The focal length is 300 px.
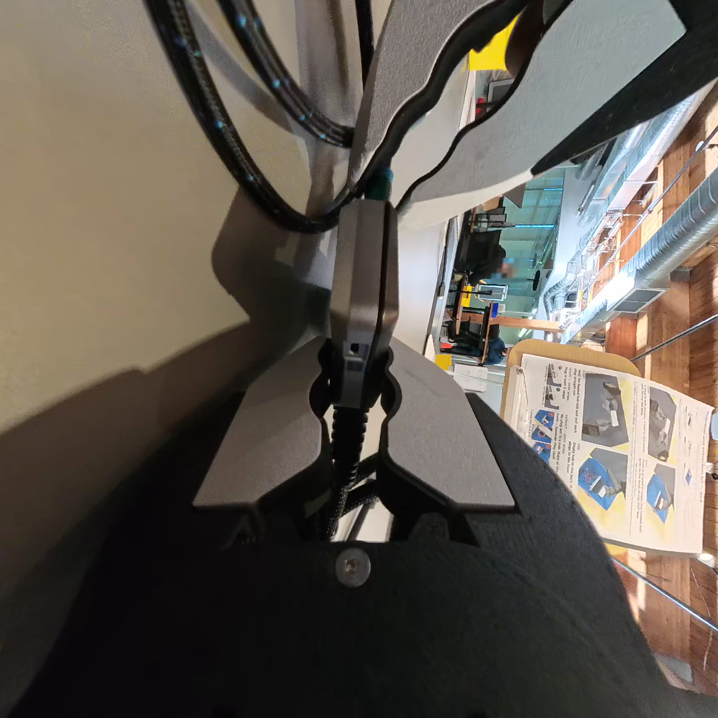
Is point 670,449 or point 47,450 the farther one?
point 670,449

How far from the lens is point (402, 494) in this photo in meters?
0.071

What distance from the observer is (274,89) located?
93 mm

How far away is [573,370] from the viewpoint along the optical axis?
21.70 inches

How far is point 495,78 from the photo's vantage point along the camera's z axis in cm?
208.6

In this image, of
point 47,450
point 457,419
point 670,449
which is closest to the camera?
point 47,450

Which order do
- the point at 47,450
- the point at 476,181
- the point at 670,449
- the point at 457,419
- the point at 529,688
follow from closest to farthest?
the point at 529,688, the point at 47,450, the point at 457,419, the point at 476,181, the point at 670,449

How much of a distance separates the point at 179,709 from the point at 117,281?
0.074 meters

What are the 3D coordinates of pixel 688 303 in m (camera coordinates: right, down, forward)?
(4.243, -0.720, 3.877)

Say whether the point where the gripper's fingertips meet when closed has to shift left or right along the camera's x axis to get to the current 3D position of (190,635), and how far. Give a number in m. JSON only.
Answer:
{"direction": "left", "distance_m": 0.023}

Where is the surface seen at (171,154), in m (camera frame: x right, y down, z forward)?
(-0.046, -0.050, 0.073)

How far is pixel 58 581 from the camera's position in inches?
2.55

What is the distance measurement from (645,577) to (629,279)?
10.701 feet

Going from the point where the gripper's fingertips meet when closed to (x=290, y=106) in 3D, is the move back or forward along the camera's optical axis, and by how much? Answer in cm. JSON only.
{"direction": "back", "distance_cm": 4.6}

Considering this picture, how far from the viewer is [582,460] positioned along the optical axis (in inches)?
20.28

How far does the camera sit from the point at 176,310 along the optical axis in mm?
81

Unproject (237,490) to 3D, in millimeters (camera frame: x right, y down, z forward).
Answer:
(-27, 29, 66)

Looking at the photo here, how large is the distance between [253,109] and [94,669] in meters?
0.131

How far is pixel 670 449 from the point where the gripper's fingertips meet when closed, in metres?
0.711

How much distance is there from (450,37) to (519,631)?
5.70 inches

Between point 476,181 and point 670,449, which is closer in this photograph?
point 476,181

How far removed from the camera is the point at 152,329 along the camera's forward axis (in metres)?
0.075

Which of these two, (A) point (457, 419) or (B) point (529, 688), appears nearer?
(B) point (529, 688)

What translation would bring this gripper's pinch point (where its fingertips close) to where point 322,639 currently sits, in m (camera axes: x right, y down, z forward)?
(-0.004, 0.048, -0.102)

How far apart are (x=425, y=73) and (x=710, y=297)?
5363mm

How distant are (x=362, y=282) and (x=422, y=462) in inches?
1.87

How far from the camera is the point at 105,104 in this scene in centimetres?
6.0
